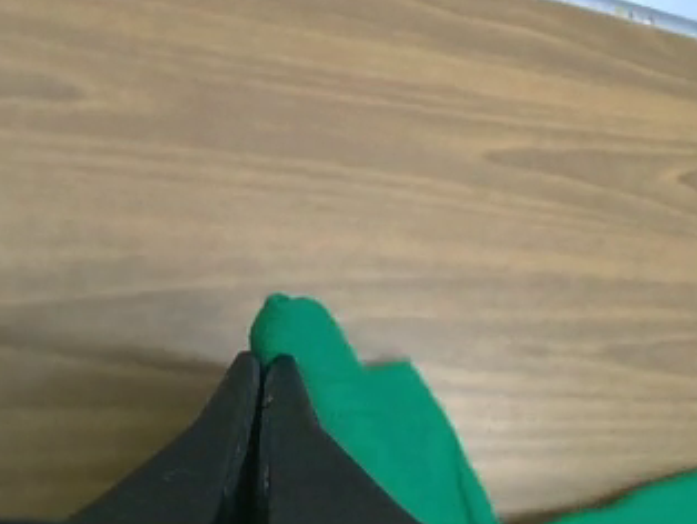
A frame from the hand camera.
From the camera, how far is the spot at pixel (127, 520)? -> It's about 7.9 centimeters away.
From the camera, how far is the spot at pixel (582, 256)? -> It's about 34.2 centimeters away.
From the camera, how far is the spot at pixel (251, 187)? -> It's about 28.2 centimeters away.
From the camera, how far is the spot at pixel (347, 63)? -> It's about 30.6 centimeters away.
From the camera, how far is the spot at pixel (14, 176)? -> It's about 24.8 centimeters away.
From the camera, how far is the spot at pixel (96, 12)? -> It's about 26.7 centimeters away.
